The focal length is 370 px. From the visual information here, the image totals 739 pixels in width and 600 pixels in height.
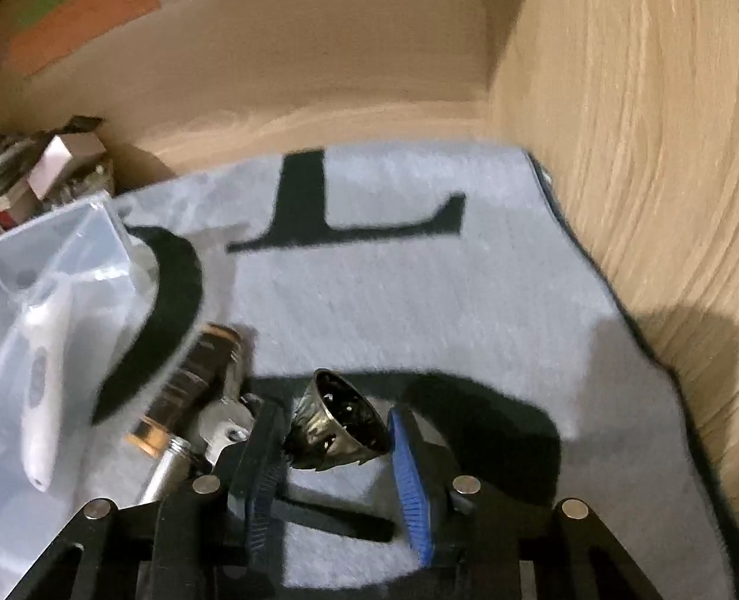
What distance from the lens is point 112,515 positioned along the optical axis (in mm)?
54

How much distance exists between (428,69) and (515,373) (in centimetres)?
30.9

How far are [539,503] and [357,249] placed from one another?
178 mm

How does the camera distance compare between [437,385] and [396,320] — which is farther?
[396,320]

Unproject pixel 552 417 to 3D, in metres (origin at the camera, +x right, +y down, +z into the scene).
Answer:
(0.083, 0.051, 0.144)

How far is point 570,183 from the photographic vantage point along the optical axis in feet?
0.737

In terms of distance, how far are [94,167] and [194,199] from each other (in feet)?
0.495

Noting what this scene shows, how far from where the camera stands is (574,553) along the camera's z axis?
0.051m

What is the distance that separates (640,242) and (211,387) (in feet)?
0.781

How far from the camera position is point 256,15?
0.860 feet

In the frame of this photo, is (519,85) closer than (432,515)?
No

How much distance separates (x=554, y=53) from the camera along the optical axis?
19.5 cm

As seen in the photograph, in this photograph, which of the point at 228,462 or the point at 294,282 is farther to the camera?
the point at 294,282

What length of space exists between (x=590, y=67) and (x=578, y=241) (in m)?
0.120

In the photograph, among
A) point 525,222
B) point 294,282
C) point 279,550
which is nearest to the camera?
point 279,550

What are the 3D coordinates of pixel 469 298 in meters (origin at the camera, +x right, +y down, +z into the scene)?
(0.056, -0.001, 0.199)

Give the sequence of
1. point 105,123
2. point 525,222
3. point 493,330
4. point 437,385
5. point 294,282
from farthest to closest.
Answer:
1. point 105,123
2. point 525,222
3. point 294,282
4. point 493,330
5. point 437,385

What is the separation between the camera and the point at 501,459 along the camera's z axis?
0.134 metres

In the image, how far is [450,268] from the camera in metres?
0.217

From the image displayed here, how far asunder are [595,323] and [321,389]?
15.3 centimetres

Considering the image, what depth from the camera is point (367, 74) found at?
0.321m

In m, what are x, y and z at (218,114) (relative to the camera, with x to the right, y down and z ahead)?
(-0.154, -0.200, 0.330)

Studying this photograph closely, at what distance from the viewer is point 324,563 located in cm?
10.9
